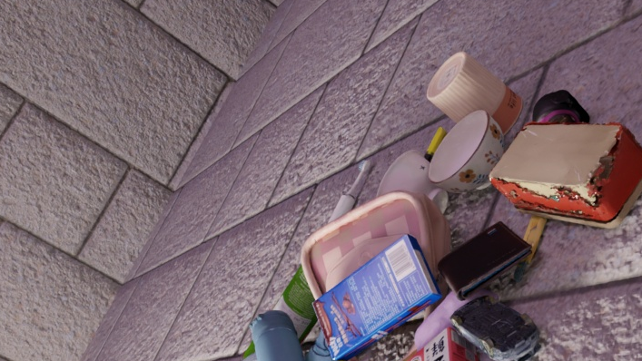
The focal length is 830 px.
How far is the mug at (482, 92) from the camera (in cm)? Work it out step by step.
Edge pixels: (437, 70), (510, 129)
True size ≈ 12.9 cm
Apparent size = √((510 − 437)² + (129 − 70)²) = 94 px
Depth = focal length × true size ÷ apparent size = 830 × 12.9 ÷ 94 = 113.9 cm
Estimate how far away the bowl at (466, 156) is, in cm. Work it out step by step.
Edge pixels: (473, 111), (473, 190)
True size ≈ 10.3 cm
Apparent size = 190 − 111 = 79 px
Depth = focal length × true size ÷ apparent size = 830 × 10.3 ÷ 79 = 108.2 cm
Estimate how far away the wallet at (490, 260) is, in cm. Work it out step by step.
Edge pixels: (449, 287), (521, 237)
True size ≈ 9.9 cm
Apparent size = √((521 − 449)² + (287 − 237)²) = 88 px
Depth = focal length × true size ÷ apparent size = 830 × 9.9 ÷ 88 = 93.4 cm
